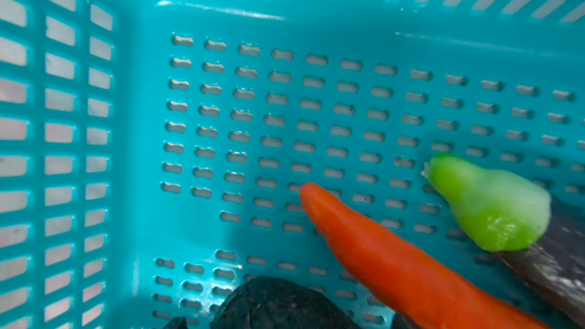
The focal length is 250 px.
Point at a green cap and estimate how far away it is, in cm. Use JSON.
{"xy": [489, 203], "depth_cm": 9.4}
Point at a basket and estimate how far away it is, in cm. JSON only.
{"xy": [270, 126], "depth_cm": 11.6}
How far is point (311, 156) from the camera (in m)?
0.117
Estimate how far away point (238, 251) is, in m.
0.124
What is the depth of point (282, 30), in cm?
11.0
